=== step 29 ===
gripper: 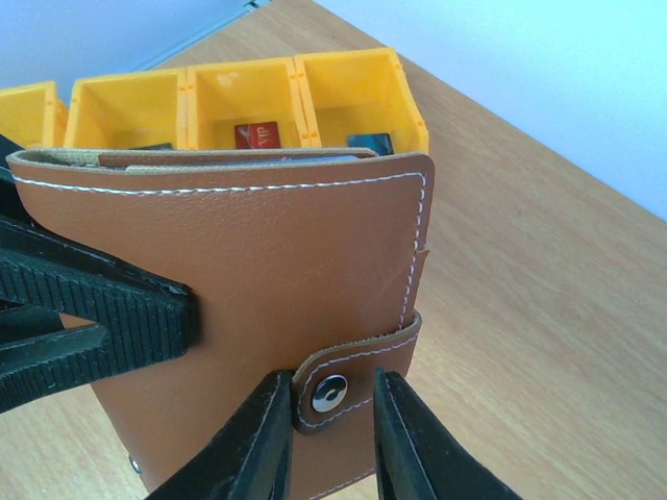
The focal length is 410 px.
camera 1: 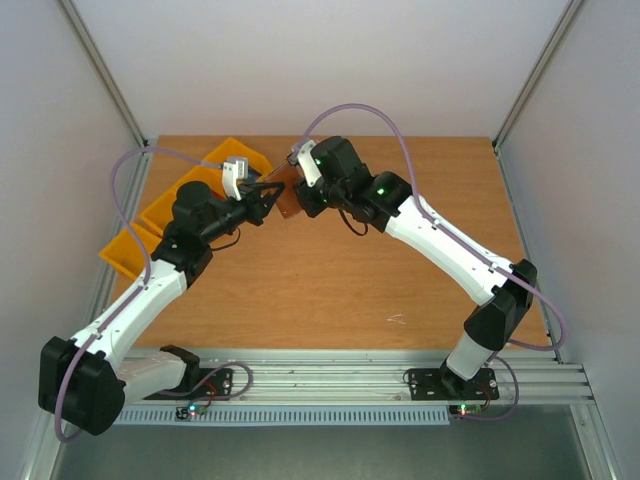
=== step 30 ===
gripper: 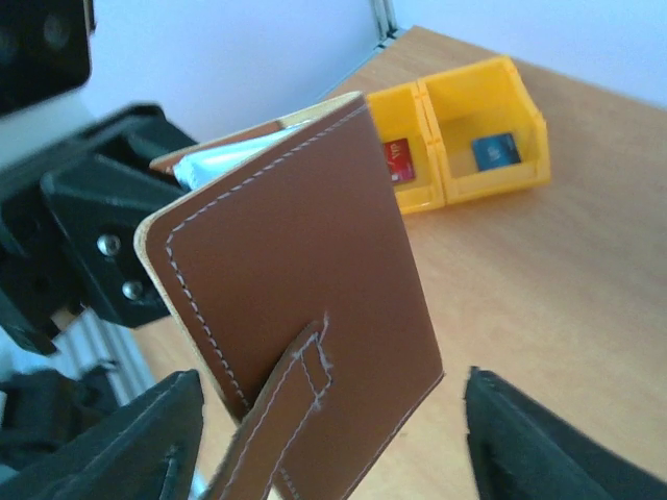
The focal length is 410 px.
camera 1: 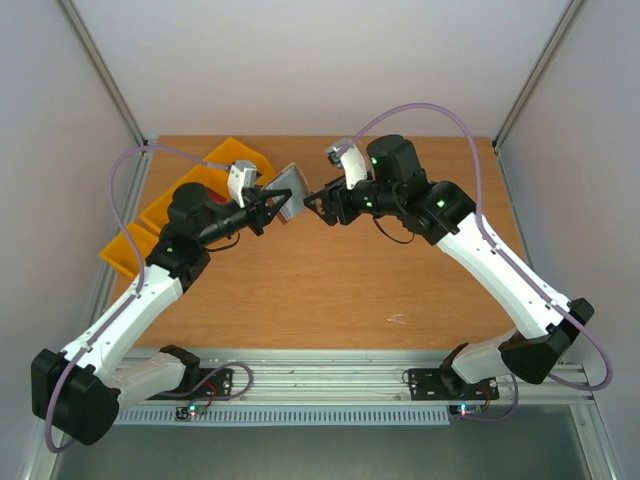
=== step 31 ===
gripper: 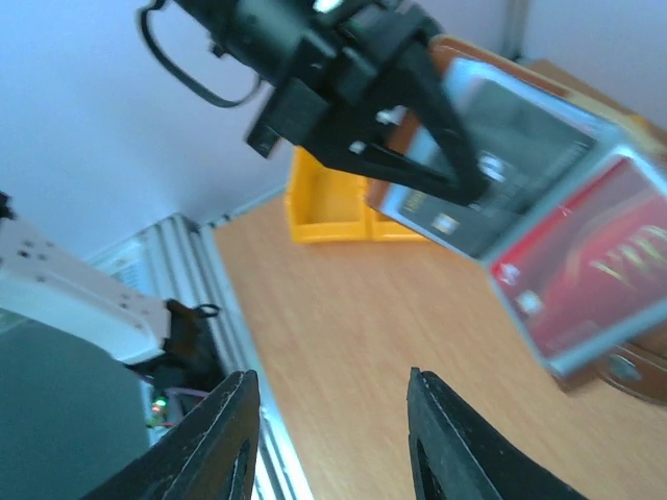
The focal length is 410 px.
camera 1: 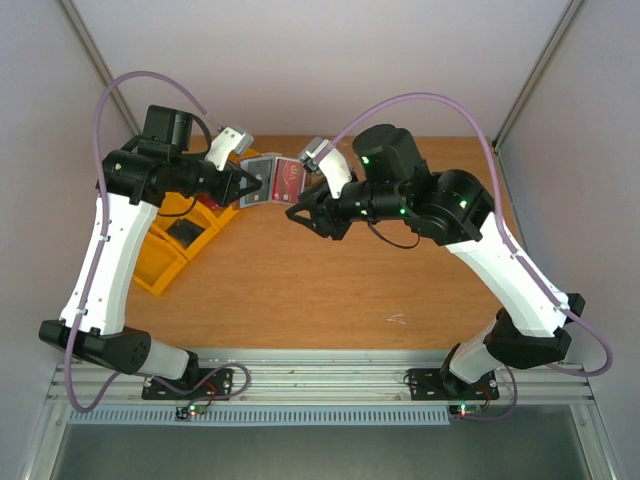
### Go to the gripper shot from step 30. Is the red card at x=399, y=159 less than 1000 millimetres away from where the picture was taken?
Yes.

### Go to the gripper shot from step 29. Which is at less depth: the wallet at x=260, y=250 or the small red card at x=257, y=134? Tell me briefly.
The closer one is the wallet.

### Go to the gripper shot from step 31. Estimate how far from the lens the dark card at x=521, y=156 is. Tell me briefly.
I'd say 175 millimetres.

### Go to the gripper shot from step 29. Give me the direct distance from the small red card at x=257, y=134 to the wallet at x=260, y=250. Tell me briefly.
About 458 millimetres apart.

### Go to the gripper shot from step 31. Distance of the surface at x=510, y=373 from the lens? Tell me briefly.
485 millimetres.

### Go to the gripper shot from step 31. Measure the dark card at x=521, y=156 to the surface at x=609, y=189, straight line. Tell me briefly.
roughly 35 millimetres

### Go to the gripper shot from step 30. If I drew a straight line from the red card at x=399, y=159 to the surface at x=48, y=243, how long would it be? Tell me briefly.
About 505 millimetres.

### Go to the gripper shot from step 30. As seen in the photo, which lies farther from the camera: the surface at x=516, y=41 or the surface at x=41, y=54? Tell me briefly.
The surface at x=516, y=41 is the farther one.

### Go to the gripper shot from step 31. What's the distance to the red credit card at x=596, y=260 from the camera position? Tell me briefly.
I'd estimate 166 millimetres.

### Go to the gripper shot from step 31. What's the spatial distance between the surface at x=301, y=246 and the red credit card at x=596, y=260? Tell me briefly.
Somewhere around 516 millimetres.

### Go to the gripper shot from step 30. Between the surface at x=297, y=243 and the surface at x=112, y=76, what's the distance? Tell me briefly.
Roughly 596 millimetres in a straight line.

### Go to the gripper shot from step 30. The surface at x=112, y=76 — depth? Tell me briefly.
Roughly 561 millimetres from the viewpoint.

